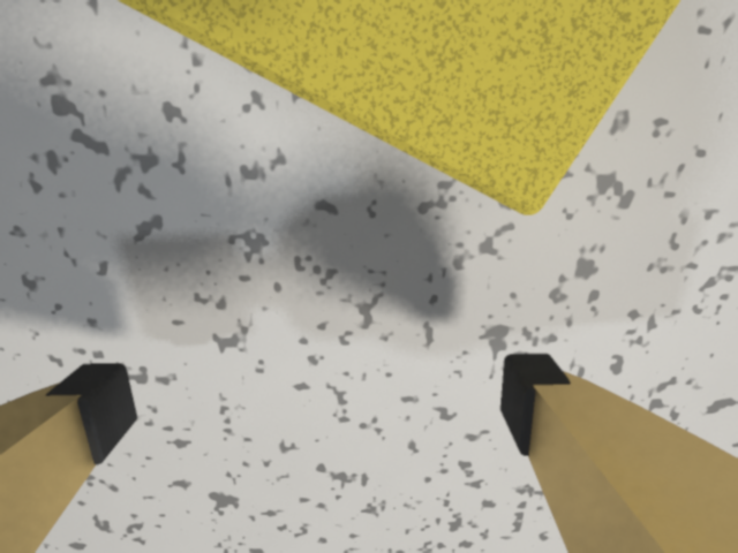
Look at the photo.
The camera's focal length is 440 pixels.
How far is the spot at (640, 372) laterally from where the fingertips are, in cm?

10.0 cm right, approximately.

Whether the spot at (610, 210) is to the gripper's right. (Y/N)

Y.

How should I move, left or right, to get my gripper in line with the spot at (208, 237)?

I'm going with left.

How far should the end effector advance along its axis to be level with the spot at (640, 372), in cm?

That'd be 3.5 cm.

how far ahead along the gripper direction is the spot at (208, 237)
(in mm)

28 mm from the fingertips.

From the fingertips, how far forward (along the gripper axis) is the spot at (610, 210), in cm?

3.1 cm from the fingertips.

